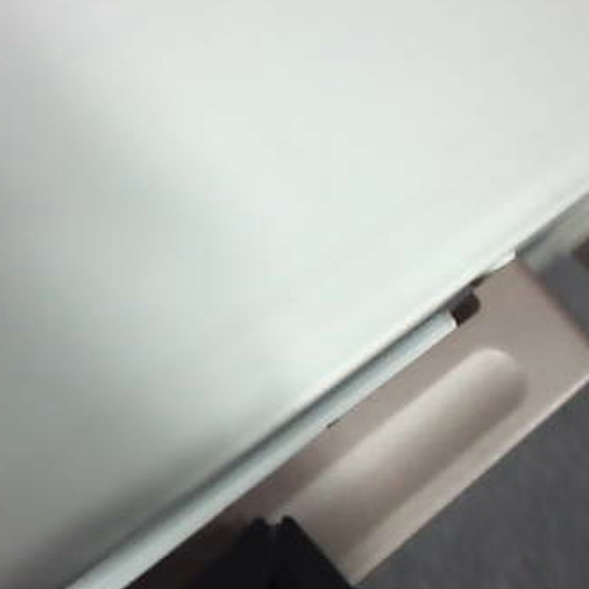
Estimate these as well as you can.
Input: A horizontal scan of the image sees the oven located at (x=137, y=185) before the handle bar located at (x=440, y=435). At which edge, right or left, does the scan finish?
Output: right
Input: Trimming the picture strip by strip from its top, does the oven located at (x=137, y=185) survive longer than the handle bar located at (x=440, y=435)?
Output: no
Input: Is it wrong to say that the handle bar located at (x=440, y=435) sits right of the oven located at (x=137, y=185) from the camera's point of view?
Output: no
